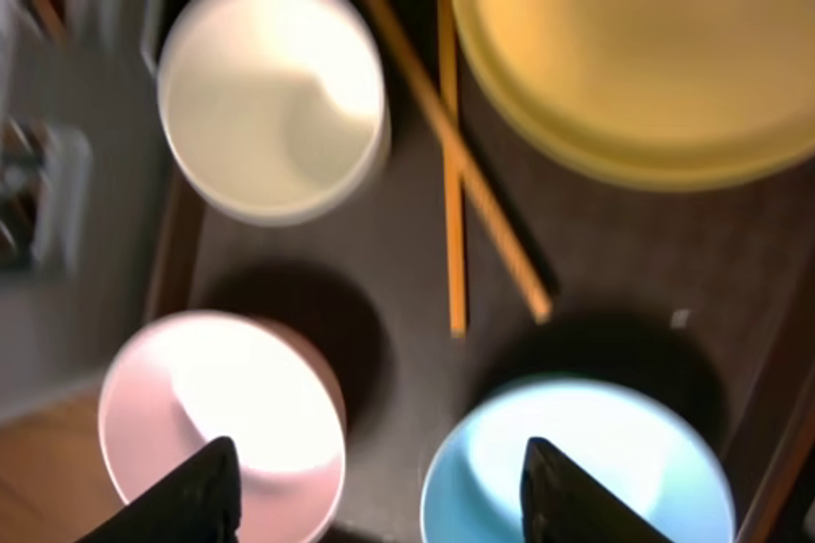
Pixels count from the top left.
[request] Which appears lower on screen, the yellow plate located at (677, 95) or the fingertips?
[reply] the fingertips
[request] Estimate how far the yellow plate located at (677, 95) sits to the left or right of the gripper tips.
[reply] 12.8 cm right
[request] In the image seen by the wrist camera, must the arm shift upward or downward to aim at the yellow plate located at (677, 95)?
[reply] up
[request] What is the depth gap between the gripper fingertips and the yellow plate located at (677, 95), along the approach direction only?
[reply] 16.6 cm
